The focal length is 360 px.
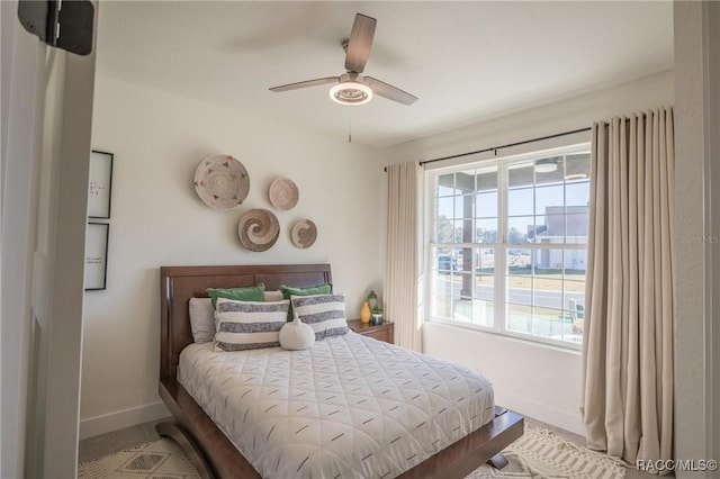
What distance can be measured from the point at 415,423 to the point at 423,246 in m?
2.45

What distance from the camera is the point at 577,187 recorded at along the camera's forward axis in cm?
291

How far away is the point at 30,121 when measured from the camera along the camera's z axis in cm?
43

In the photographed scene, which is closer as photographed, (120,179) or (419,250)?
(120,179)

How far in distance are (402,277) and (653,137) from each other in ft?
7.99

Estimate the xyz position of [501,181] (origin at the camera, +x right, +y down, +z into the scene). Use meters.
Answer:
(1.33, -0.54, 3.38)

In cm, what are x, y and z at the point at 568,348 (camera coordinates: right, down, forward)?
(168, 87, 289)

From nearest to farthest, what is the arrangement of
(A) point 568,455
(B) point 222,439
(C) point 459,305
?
(B) point 222,439, (A) point 568,455, (C) point 459,305

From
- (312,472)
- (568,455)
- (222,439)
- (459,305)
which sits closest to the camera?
(312,472)

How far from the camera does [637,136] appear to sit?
2451mm

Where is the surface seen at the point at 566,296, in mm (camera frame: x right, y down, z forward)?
(1697, 467, 2959)

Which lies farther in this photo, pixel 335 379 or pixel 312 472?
pixel 335 379

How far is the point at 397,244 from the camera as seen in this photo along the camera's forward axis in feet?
13.3

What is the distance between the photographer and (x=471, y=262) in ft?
11.9

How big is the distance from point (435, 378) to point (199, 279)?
202 cm

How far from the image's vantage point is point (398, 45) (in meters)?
2.15

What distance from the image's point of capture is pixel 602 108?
270 centimetres

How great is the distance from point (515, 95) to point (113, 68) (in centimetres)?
293

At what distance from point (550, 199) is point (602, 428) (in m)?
1.77

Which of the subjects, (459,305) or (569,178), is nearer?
(569,178)

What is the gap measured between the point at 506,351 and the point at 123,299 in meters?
3.16

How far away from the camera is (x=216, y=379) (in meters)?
2.12

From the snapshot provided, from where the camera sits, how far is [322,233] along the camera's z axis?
3.83m
